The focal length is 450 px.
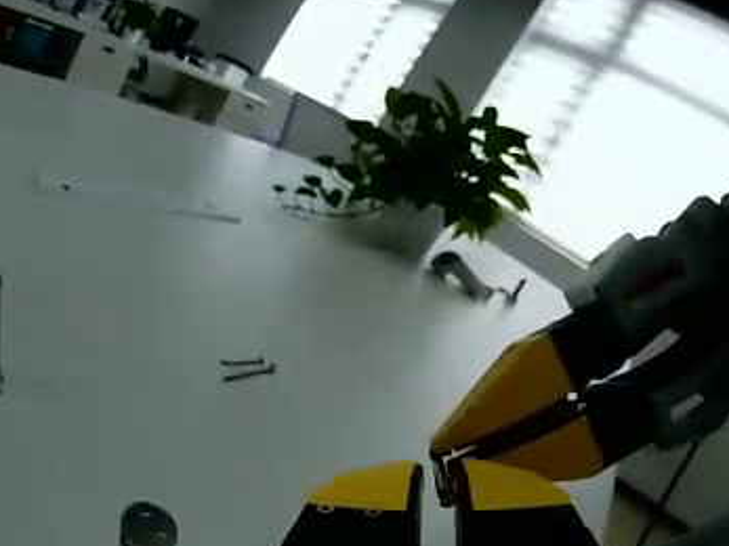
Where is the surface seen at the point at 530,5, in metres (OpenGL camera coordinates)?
(1.068, 1.838, -2.465)

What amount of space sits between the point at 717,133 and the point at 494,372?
2664 millimetres

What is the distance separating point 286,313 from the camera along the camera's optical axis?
1.448ft

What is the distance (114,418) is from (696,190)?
8.535 ft

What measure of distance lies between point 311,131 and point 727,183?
2169 mm

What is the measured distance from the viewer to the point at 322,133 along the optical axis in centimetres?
176.3

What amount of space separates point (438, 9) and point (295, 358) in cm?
344.5

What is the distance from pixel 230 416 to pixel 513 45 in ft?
9.68

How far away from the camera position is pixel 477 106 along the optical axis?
8.679 feet

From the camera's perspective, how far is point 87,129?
0.59 metres

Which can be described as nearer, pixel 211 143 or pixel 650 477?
pixel 211 143

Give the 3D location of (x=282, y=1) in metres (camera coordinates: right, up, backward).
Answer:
(-0.992, 2.926, -4.125)

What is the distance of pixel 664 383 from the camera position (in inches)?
4.75

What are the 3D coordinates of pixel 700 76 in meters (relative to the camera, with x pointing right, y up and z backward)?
(1.922, 1.172, -1.851)

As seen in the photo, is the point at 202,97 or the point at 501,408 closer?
the point at 501,408

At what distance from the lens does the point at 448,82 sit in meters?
2.78

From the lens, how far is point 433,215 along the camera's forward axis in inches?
35.16

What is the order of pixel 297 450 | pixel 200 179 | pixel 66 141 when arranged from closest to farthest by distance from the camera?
pixel 297 450
pixel 66 141
pixel 200 179

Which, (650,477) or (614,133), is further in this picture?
(614,133)

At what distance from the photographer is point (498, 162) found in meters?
0.87

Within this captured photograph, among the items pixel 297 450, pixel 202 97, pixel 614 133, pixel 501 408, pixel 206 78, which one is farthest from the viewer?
pixel 202 97

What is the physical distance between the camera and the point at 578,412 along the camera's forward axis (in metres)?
0.12

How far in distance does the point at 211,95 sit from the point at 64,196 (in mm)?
3110
